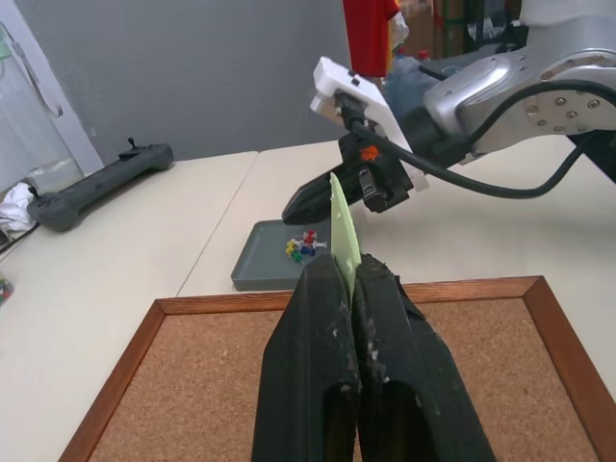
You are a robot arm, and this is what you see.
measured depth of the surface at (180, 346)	272 millimeters
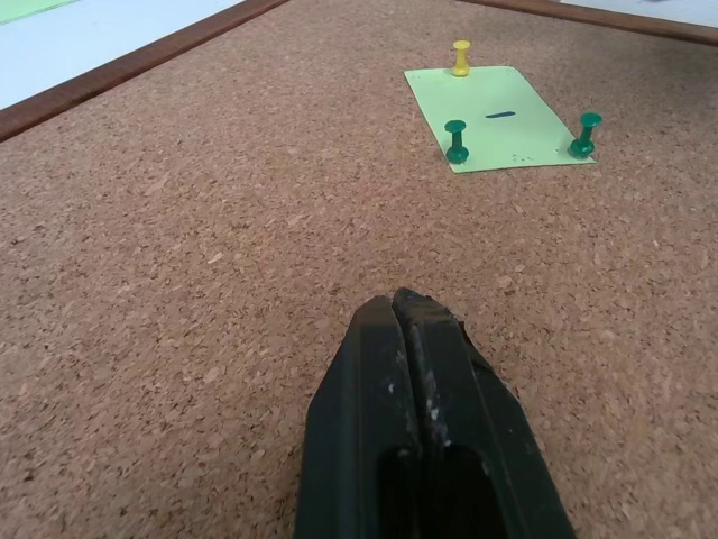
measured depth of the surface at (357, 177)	145 millimeters
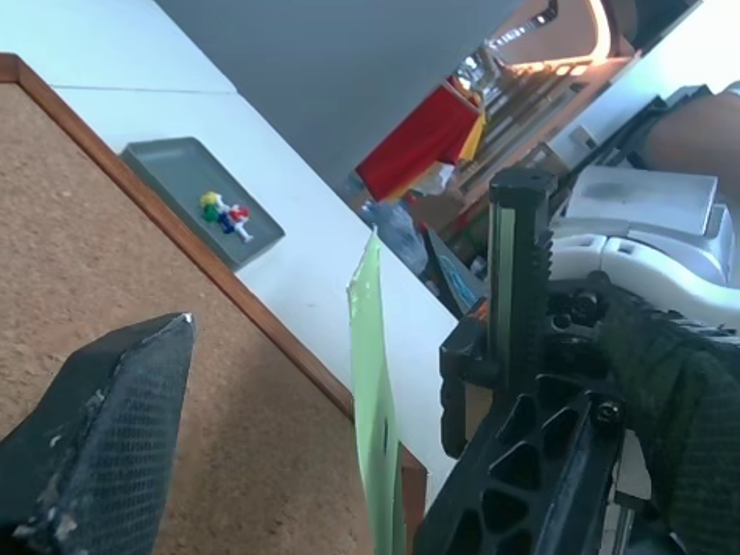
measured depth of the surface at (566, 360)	135 millimeters
